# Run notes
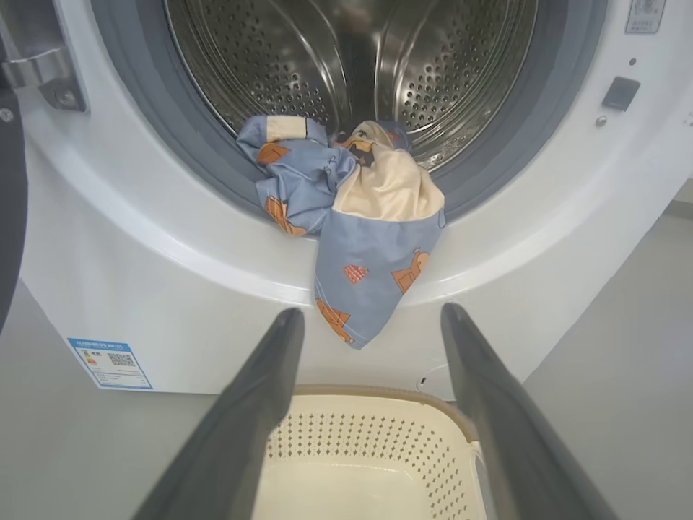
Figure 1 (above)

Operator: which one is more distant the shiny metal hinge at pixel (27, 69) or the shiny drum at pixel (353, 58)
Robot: the shiny drum
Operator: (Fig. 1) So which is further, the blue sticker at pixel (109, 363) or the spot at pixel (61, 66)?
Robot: the blue sticker at pixel (109, 363)
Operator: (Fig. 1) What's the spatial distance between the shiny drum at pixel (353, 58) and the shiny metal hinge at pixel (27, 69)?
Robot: 45 cm
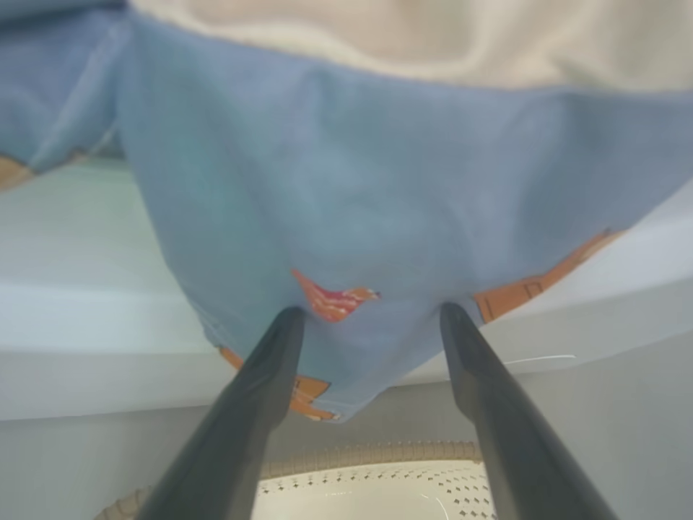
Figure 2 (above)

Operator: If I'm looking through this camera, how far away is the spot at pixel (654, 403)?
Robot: 35 cm
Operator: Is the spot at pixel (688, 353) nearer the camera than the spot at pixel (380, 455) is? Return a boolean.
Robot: false
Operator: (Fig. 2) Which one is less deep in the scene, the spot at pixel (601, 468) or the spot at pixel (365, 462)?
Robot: the spot at pixel (365, 462)
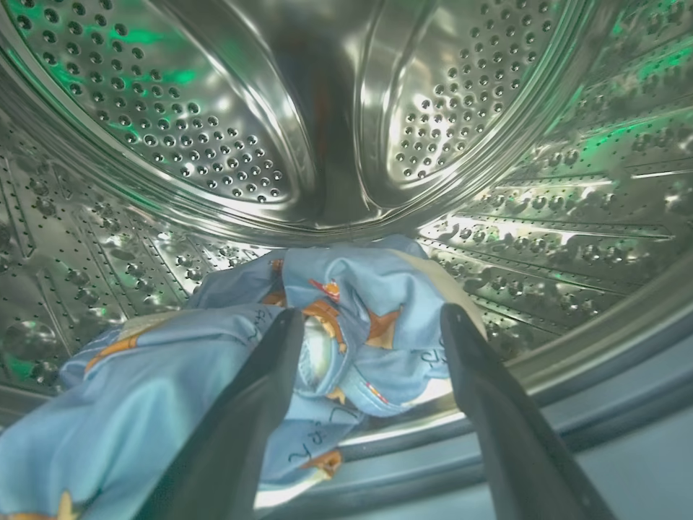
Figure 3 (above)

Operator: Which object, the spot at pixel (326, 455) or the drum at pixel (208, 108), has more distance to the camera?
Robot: the drum at pixel (208, 108)
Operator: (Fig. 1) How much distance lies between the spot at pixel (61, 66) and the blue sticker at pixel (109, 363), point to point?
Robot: 34 cm
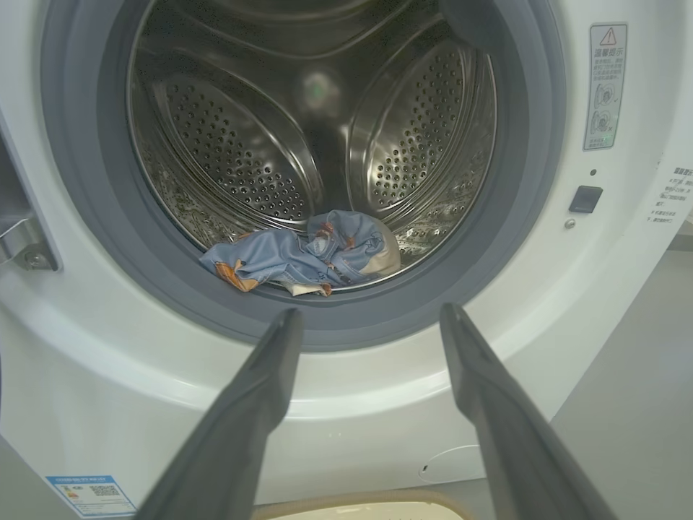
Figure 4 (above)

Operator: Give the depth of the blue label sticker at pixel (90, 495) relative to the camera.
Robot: 40 cm
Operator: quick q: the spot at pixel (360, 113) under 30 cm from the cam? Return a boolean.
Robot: false
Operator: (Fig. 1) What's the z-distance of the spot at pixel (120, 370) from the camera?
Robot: 45 cm
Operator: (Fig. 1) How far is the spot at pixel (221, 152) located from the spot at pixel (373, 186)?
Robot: 13 cm
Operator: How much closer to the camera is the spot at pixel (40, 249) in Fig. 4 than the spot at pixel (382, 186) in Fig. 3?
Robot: 16 cm
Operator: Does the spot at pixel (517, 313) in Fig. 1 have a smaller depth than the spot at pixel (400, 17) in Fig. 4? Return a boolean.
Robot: true
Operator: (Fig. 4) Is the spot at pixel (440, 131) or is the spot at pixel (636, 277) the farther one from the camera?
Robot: the spot at pixel (440, 131)
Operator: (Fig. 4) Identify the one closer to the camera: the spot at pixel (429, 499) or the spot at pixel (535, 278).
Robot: the spot at pixel (535, 278)
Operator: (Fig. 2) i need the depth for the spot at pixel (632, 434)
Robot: 34 cm
